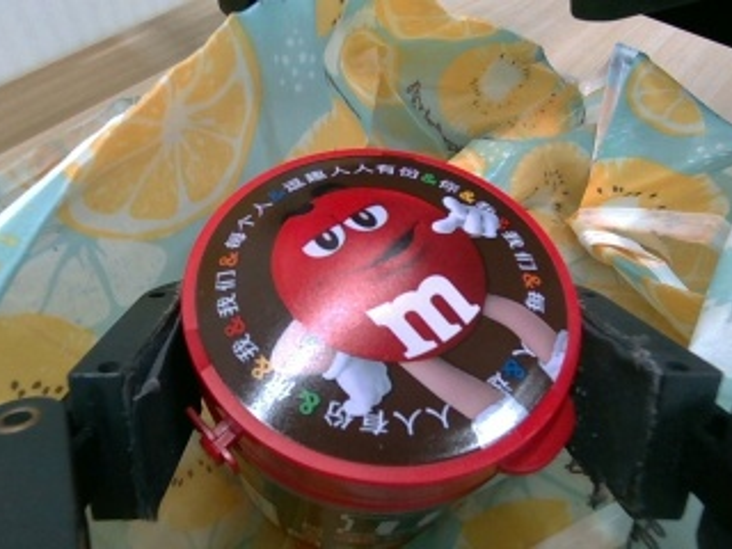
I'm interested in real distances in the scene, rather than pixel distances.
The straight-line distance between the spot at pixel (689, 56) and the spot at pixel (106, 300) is 33 cm.
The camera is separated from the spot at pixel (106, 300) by 8 cm.
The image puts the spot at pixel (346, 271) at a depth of 7 cm.
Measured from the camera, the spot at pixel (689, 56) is 29 cm away.
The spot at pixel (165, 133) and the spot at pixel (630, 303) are 13 cm apart.
